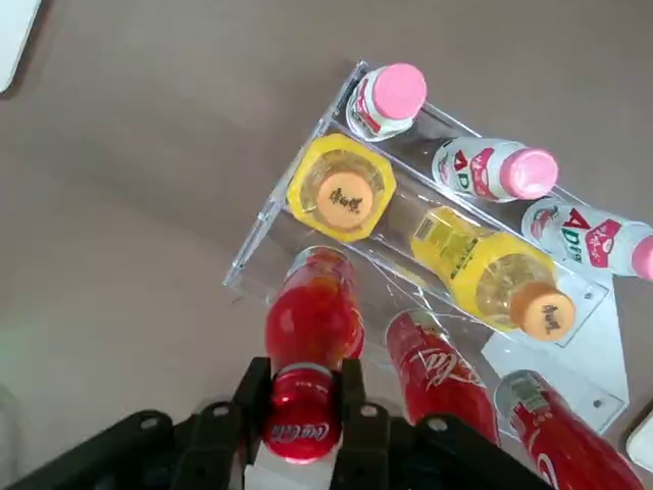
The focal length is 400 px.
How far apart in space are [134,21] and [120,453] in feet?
1.702

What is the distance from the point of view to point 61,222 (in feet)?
1.696

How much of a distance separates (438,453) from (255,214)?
1.462ft

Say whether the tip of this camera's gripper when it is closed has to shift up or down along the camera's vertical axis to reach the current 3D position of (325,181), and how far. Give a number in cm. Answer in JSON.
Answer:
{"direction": "up", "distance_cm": 8.5}

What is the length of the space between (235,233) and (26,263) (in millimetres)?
291

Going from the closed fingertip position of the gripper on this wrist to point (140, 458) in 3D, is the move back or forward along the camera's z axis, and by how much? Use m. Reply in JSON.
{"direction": "back", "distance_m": 0.061}

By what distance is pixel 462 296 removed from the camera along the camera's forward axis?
10.54 inches

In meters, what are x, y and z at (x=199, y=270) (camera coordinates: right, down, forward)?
(-0.173, 0.026, 0.531)

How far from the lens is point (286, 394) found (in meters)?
0.130

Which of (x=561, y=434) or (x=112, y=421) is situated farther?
(x=112, y=421)

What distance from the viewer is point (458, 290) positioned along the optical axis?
0.886ft

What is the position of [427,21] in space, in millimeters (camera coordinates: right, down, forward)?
(115, -267, 458)

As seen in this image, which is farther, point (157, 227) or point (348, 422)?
point (157, 227)

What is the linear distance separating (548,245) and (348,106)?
27.6 centimetres

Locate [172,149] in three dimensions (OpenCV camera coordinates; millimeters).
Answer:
(-195, -127, 495)

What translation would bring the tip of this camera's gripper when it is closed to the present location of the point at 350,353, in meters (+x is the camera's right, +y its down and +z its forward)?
(0.018, -0.006, 0.016)

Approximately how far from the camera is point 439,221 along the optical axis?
37.5 centimetres

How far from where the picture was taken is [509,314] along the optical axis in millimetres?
238

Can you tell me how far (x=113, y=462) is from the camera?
0.293 feet

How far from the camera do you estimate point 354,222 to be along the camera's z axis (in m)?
0.200

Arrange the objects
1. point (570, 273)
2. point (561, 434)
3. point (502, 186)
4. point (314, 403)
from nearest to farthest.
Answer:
point (314, 403), point (561, 434), point (502, 186), point (570, 273)

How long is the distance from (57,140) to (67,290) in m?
0.200

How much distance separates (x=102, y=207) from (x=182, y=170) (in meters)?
0.118

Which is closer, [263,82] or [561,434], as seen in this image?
[561,434]

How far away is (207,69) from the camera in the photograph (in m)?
0.473

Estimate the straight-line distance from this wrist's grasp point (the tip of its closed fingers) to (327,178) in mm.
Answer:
97

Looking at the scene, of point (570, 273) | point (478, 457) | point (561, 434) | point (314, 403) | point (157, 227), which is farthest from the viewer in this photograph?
point (157, 227)
